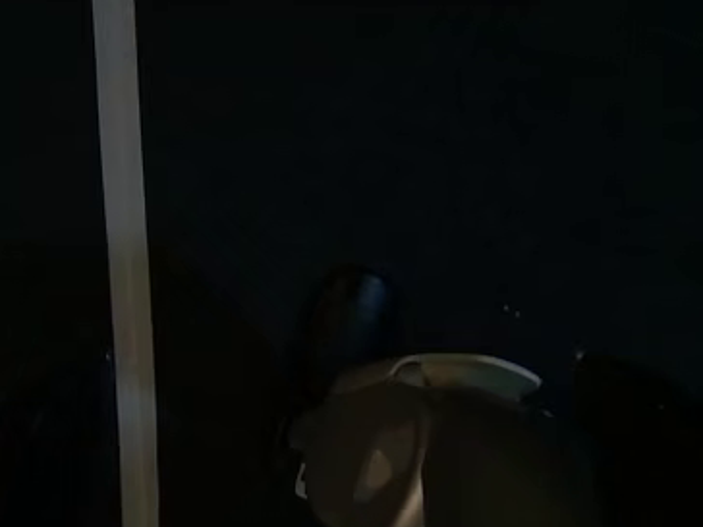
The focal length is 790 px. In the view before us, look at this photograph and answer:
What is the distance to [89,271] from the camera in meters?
0.577

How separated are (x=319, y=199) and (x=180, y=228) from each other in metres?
0.106

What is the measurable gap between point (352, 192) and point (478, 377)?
247 millimetres

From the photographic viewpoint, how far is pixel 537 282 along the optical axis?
61.8cm

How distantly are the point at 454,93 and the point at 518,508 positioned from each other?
519mm

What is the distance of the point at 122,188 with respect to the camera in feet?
1.887

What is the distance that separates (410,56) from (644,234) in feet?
0.745

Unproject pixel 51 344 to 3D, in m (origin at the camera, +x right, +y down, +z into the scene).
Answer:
(-0.225, 0.060, 0.575)

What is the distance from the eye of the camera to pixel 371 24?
0.591 m

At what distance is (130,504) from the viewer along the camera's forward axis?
59.1 centimetres

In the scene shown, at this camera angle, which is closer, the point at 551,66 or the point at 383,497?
the point at 383,497

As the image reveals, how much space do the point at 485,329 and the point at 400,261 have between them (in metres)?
0.084

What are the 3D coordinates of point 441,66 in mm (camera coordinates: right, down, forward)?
(66, -147, 599)

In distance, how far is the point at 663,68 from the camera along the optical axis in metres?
0.623

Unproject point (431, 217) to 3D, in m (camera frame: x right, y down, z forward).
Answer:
(0.060, -0.035, 0.604)

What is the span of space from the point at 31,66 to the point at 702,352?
557mm

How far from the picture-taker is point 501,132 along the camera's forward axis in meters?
0.608

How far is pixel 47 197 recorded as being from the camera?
572 mm

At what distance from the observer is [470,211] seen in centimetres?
60.8

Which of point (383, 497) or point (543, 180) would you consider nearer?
point (383, 497)

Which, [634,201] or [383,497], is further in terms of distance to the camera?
[634,201]
